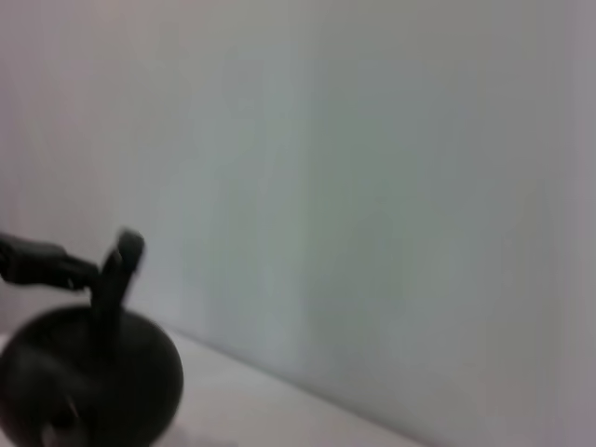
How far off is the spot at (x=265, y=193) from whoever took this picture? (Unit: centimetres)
Approximately 60.0 centimetres

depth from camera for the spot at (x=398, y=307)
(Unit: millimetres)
Approximately 499 millimetres

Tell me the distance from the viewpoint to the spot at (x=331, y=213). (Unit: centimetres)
Approximately 53.8 centimetres

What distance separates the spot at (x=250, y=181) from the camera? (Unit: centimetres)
Approximately 61.5 centimetres

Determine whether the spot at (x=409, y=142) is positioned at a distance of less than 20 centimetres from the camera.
No

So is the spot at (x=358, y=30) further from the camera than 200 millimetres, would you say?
Yes

